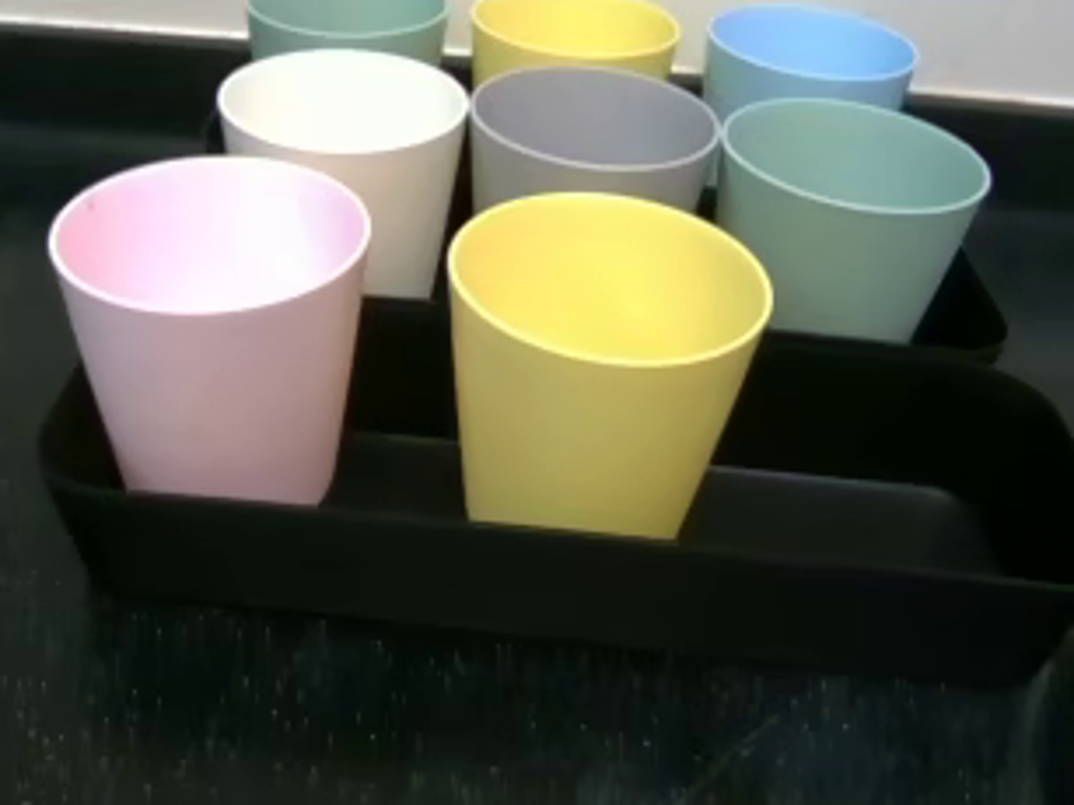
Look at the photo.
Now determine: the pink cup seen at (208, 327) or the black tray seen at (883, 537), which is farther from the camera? black tray
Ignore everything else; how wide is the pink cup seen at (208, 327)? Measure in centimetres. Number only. 6.6
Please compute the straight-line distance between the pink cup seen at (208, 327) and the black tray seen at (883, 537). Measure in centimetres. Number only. 19.8
